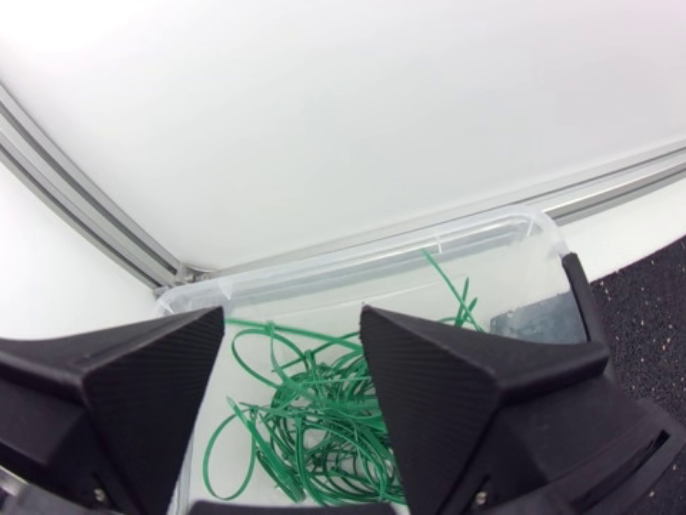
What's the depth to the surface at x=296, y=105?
9.4 inches
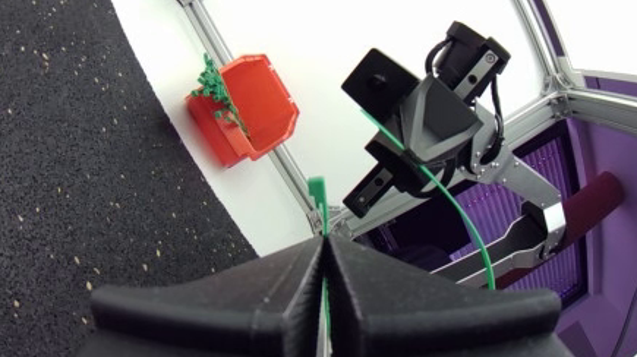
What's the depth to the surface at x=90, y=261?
7.7 inches
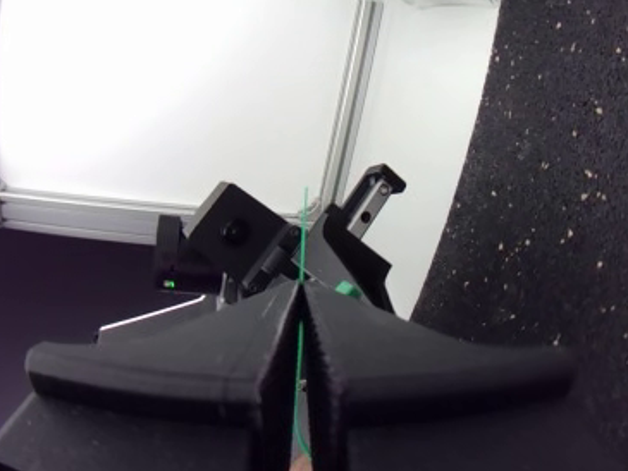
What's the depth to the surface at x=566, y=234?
10.7 inches
